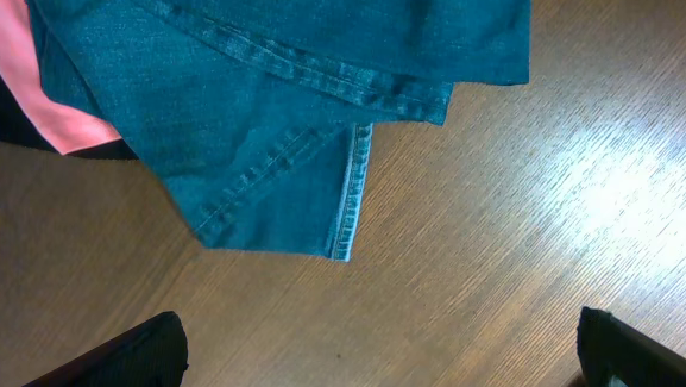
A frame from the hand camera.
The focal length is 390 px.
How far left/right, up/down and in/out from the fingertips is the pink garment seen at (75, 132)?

Left 183 millimetres, up 6 millimetres, forward 158 millimetres.

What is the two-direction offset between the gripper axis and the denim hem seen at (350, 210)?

Left 15 millimetres, down 59 millimetres.

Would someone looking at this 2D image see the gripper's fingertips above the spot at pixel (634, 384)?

Yes.

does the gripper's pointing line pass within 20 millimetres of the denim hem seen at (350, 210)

No.

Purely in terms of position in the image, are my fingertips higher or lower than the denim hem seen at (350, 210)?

Lower.

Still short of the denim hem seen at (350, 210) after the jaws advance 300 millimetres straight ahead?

No.

